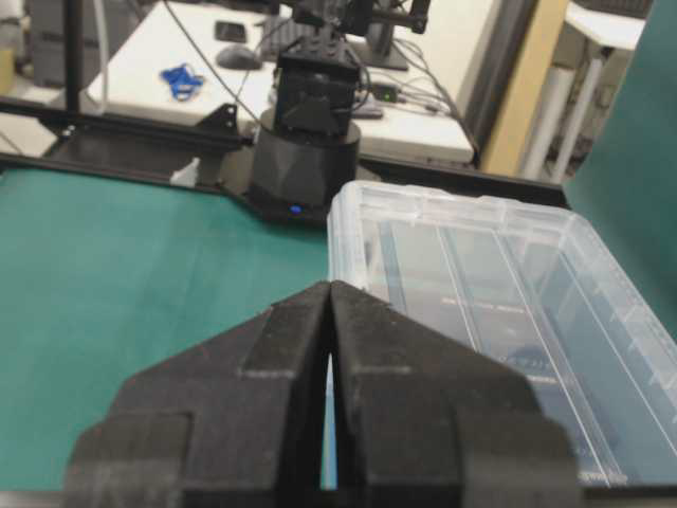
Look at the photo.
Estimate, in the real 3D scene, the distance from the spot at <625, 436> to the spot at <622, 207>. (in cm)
43.0 cm

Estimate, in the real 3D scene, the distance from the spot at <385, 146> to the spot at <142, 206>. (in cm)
47.0 cm

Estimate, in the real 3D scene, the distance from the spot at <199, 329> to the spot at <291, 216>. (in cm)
20.0 cm

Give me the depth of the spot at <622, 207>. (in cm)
77.0 cm

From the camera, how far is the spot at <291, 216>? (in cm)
75.0 cm

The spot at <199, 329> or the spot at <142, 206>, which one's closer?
the spot at <199, 329>

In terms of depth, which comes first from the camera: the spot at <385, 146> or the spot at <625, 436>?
the spot at <625, 436>

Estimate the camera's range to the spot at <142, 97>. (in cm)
109.5 cm

